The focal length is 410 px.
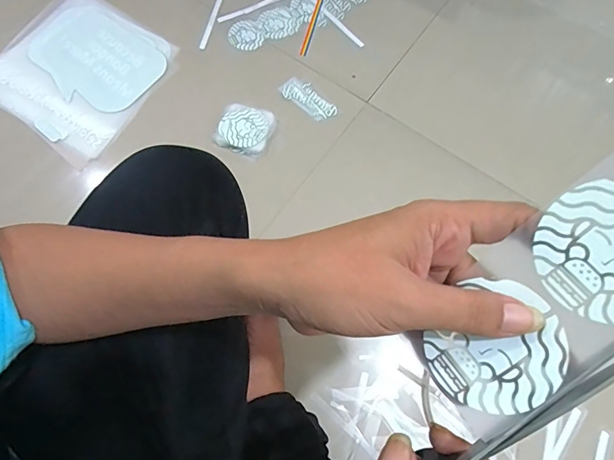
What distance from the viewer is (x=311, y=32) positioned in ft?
2.477

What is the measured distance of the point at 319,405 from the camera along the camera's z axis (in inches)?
21.57

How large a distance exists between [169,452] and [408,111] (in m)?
0.605

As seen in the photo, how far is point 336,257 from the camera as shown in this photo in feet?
0.681

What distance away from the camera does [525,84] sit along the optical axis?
0.709m

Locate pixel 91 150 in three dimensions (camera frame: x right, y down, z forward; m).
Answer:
(-0.350, -0.129, 0.664)

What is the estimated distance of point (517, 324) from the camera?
0.203 meters

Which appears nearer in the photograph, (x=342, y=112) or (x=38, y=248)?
(x=38, y=248)

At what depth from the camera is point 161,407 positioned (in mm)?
378

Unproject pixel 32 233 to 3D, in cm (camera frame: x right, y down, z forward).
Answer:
(-20.6, 0.2, 30.6)

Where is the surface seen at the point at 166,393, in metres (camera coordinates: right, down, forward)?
(-0.131, 0.153, 0.382)

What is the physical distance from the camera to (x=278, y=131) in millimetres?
679

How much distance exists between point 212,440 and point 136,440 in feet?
0.261

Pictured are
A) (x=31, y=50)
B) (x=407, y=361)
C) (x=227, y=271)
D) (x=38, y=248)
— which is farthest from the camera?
(x=31, y=50)

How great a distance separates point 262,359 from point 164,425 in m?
0.148

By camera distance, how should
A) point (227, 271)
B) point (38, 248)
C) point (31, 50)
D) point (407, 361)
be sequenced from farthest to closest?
point (31, 50), point (407, 361), point (38, 248), point (227, 271)

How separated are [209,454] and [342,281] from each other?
30.8 centimetres

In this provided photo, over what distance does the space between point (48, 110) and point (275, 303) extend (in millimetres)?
647

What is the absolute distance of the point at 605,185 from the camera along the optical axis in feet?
0.637

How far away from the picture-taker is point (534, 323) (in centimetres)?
20.4

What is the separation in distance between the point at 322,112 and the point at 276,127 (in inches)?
3.32

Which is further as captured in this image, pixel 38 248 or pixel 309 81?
pixel 309 81
